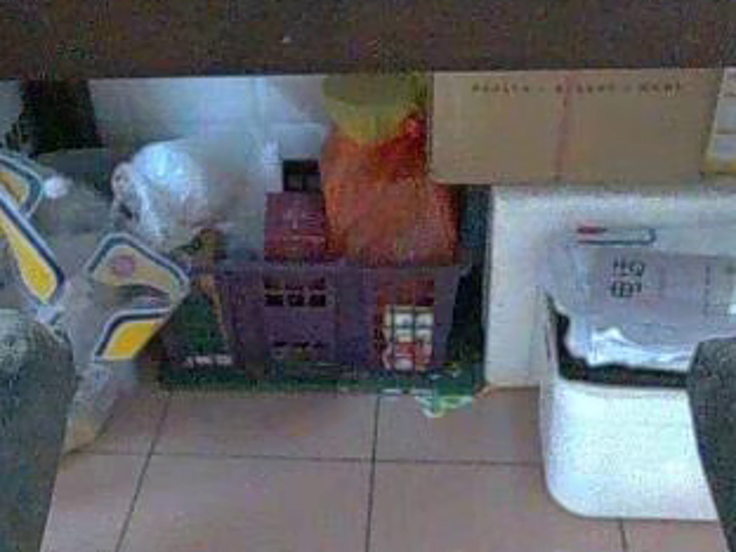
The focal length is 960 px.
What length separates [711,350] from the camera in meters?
0.104

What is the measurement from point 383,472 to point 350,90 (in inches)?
16.72

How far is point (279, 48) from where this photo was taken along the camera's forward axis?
0.525 metres

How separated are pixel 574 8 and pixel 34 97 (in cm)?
89.0

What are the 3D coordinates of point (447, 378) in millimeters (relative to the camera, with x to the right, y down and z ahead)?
(96, 126, 1171)

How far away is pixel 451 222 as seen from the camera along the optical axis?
110.9 cm

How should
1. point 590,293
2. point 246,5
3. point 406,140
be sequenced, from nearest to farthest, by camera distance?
point 246,5 < point 590,293 < point 406,140

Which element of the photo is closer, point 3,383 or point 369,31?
point 3,383

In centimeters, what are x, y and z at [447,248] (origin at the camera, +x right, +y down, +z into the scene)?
(9.0, -3.0, 111.0)

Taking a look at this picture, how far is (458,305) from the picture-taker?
1.213 m

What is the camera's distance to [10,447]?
0.081 meters

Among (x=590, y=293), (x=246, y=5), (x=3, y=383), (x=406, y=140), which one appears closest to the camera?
(x=3, y=383)

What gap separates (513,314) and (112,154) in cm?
54.7

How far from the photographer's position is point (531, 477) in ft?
3.430

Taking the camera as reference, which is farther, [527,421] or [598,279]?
[527,421]

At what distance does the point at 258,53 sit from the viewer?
52.7 cm

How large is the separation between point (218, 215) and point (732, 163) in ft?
1.910

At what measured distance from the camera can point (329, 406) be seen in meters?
1.143

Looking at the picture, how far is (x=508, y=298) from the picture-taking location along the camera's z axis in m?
1.095

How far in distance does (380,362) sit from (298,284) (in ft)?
0.494

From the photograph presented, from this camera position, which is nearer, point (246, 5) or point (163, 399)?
point (246, 5)

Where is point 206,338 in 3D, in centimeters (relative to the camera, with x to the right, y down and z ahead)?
(-20.1, 7.8, 117.6)

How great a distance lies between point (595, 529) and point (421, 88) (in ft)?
1.633
